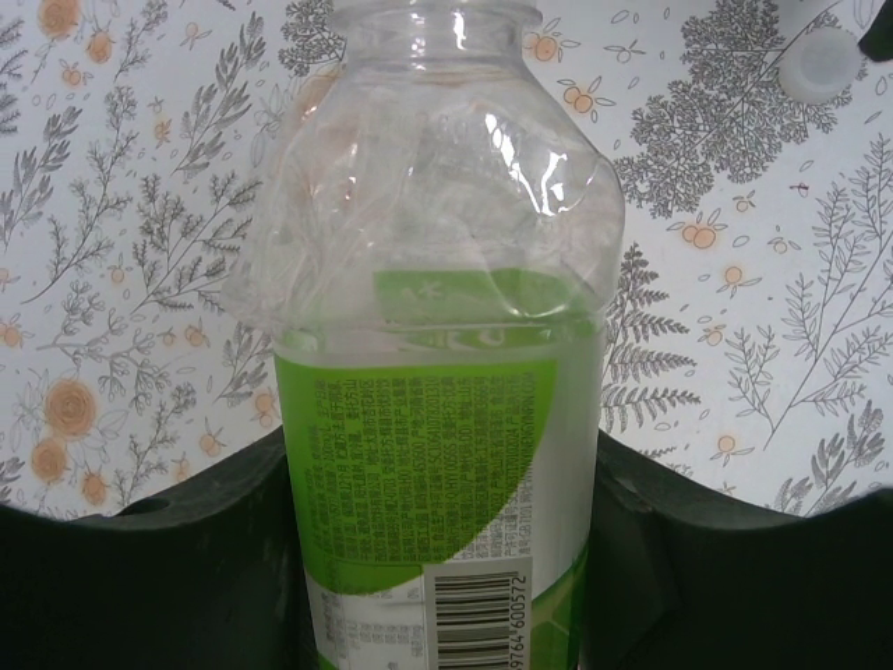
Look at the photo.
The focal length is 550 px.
In a y-up frame laid over the photo, is the y component of the offset vector from the barcode seen at x=473, y=614 toward the green-labelled bottle seen at x=420, y=462 positive or negative?
positive
If fog creeps into the image from the bottom edge, which of the green-labelled bottle seen at x=420, y=462 or the barcode seen at x=473, y=614 is swallowed first?
the barcode
